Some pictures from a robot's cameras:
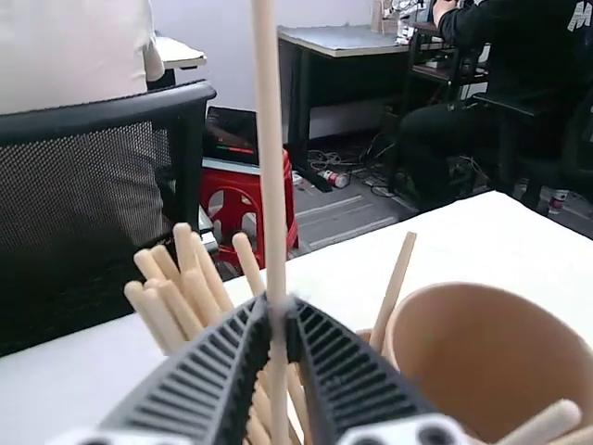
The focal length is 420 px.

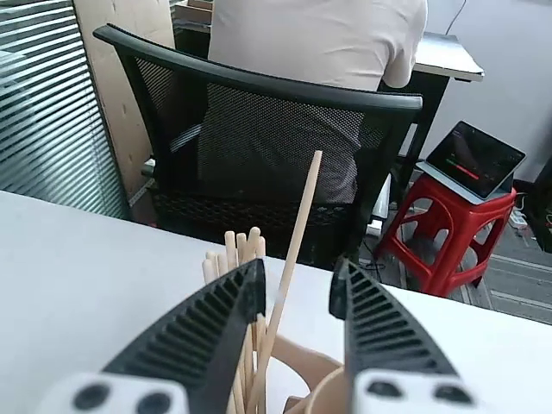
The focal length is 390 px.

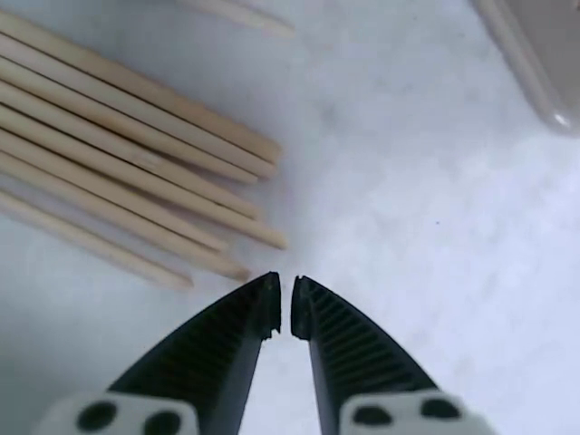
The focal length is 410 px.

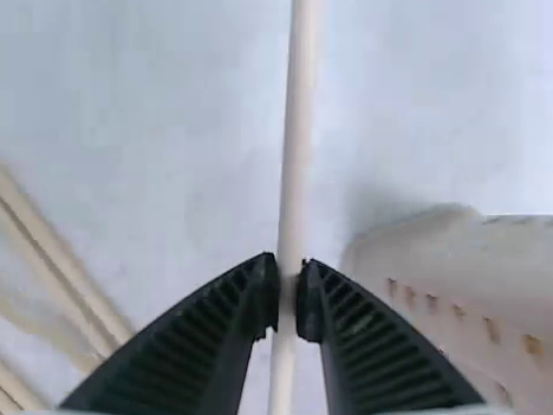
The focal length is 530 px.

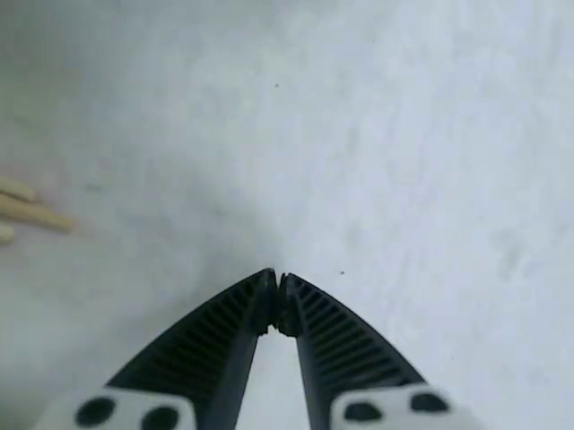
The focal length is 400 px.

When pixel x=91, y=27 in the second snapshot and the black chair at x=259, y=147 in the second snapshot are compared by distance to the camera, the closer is the black chair at x=259, y=147 in the second snapshot.
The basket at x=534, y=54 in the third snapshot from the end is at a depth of 0.131 m.
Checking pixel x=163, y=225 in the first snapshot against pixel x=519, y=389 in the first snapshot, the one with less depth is pixel x=519, y=389 in the first snapshot.
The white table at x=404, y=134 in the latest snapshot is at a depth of 0.138 m.
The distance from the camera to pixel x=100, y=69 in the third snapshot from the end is 0.123 m.
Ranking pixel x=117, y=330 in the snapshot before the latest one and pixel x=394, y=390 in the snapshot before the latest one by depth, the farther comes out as pixel x=117, y=330 in the snapshot before the latest one.
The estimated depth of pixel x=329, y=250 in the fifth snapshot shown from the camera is 0.137 m.
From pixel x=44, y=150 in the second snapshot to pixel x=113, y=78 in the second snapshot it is 0.282 m.
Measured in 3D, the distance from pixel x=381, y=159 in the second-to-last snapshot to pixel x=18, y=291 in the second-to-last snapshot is 0.152 m.
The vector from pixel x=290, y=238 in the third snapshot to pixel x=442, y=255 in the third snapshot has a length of 0.055 m.
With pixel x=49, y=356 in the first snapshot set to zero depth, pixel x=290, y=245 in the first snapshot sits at 1.216 m.
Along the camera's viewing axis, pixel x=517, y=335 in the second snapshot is 0.458 m out.
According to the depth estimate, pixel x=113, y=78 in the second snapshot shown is 1.110 m from the camera.
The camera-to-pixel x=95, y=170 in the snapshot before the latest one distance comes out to 0.209 m.
